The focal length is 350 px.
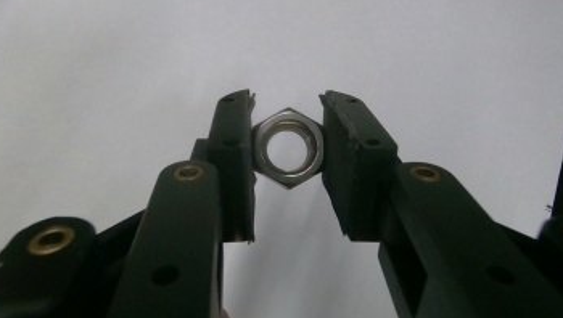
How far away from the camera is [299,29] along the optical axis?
177 millimetres

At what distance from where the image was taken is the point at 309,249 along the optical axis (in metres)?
0.15

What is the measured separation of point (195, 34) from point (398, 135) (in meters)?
0.11

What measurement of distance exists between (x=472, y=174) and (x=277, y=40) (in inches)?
4.54

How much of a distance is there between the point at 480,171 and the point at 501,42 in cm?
7.6

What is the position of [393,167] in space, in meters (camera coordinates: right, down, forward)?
(0.027, 0.002, 0.085)

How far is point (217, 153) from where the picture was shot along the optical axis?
0.279ft

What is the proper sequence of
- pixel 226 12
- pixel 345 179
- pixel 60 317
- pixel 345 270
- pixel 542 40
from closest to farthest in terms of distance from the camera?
pixel 60 317 < pixel 345 179 < pixel 345 270 < pixel 226 12 < pixel 542 40

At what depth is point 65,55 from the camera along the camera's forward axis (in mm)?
157

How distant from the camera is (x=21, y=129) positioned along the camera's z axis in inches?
5.79

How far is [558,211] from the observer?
174 mm

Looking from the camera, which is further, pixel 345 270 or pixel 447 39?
pixel 447 39

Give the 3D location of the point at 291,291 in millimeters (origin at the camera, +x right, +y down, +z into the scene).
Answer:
(4, 56, 148)

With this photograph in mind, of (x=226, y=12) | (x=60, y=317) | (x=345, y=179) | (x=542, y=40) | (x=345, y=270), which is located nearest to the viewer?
(x=60, y=317)

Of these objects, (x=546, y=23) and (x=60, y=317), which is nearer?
(x=60, y=317)

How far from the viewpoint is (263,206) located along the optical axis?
0.505 ft

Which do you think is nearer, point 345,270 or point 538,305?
point 538,305

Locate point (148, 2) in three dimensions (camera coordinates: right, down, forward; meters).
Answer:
(-0.066, -0.078, 0.169)

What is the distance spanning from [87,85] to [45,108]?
0.067 ft

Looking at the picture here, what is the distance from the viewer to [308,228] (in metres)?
0.15

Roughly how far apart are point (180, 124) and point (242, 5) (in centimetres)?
7.0

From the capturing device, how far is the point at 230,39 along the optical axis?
0.559 ft

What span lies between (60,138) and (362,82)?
0.14 meters
